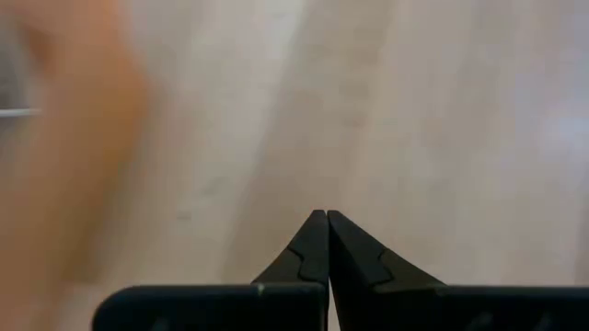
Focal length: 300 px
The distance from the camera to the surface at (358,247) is 7.5 cm.
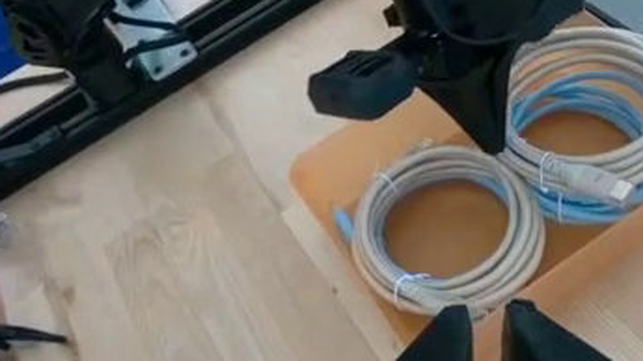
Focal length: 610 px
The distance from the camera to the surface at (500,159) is 39.4 cm.
